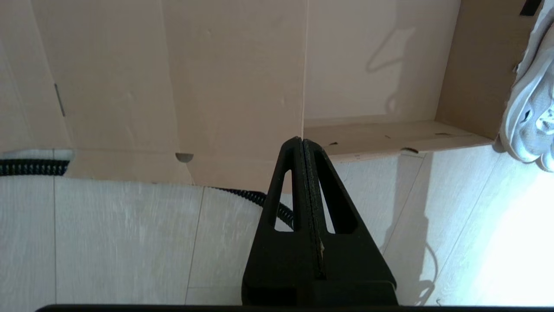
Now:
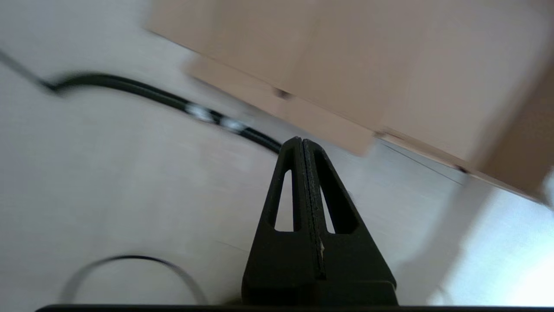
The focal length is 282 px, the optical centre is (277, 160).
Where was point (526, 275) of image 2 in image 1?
[501, 219]
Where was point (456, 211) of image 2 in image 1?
[424, 183]
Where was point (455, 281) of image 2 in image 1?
[438, 246]
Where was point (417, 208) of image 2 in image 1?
[384, 193]
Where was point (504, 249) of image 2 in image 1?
[476, 204]
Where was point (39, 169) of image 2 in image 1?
out of view
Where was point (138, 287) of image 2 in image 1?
out of view
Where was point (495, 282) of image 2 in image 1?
[475, 234]
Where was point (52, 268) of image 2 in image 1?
out of view
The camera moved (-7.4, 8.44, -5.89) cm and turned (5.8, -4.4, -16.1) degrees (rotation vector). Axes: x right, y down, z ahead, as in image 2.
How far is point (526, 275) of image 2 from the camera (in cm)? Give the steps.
Same point in image 1: (501, 219)
Lens distortion: small
With the camera's turn undone = (501, 219) rotated by (-5.8, 4.4, 16.1) degrees = (516, 325)
Shift in y = 325 - 275 = 50 px
Pixels from centre = 325 - 160 = 165 px
Depth = (focal length × move down - pixels from centre × move ahead) / shift = (282 × 8.44 - 165 × (-5.89)) / 50 = (2380.08 - (-971.85)) / 50 = 3351.93 / 50 = 67.0 cm
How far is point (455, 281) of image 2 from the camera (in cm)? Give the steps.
Same point in image 1: (438, 246)
Lens distortion: small
With the camera's turn undone = (438, 246) rotated by (-5.8, 4.4, 16.1) degrees = (438, 332)
Shift in y = 332 - 281 = 51 px
Pixels from centre = 332 - 160 = 172 px
Depth = (focal length × move down - pixels from centre × move ahead) / shift = (282 × 8.44 - 172 × (-5.89)) / 51 = (2380.08 - (-1013.08)) / 51 = 3393.16 / 51 = 66.5 cm
